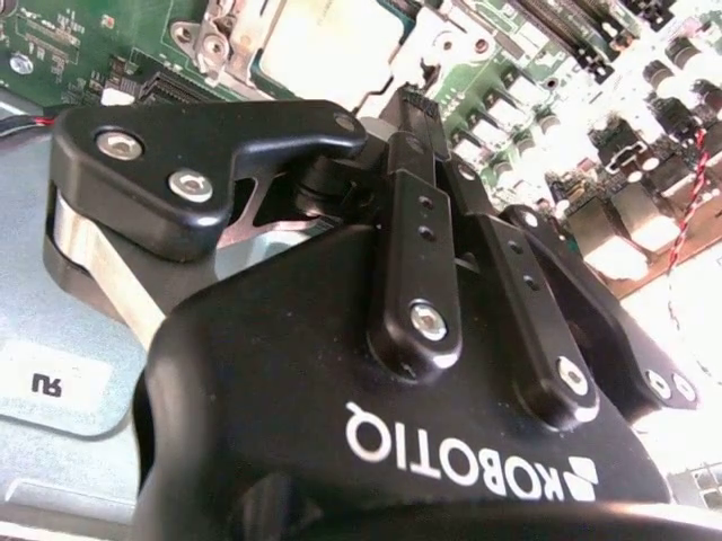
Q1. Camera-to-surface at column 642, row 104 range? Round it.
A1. About 17 cm.

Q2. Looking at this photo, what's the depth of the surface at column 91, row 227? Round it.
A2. About 7 cm.

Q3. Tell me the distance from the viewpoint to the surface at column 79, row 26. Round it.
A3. About 16 cm.

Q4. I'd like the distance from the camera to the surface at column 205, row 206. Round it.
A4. About 7 cm.

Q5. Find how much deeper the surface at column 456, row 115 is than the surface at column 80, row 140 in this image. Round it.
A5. About 11 cm.

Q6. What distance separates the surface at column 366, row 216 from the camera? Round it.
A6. About 10 cm.

